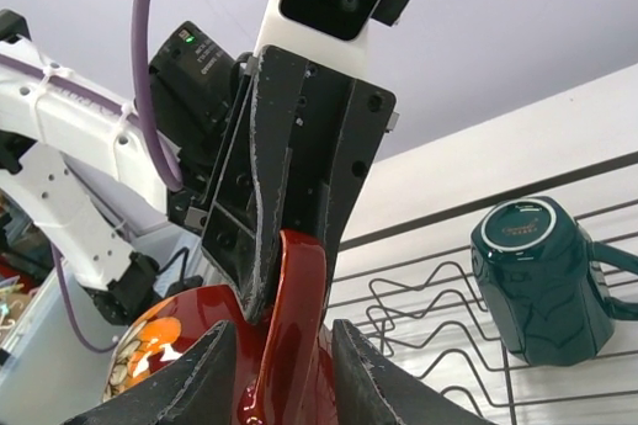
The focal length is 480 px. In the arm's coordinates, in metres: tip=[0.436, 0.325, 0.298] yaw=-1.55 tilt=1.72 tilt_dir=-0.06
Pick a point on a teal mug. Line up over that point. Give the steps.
Teal mug: at (542, 281)
Going straight down, the gripper lands at: (316, 366)
Error right in the image ≈ 0.098 m
Error up in the image ≈ 0.126 m
Image right, in the arm's axes = (cos(yaw), sin(yaw)) = (cos(-1.55), sin(-1.55)) = (0.021, -1.000)
Image up, in the arm's axes = (-sin(yaw), cos(yaw)) = (1.000, 0.021)
Move = error right · image right + error up · image up = 0.098 · (0.021, -1.000) + 0.126 · (1.000, 0.021) = (0.128, -0.095) m
Goal = tip + move = (0.436, 0.325) + (0.128, -0.095) = (0.564, 0.230) m
Length of the move = √(0.128² + (-0.095)²) = 0.159 m
Lined up already (within 0.02 m)? 0.159 ≥ 0.02, so no
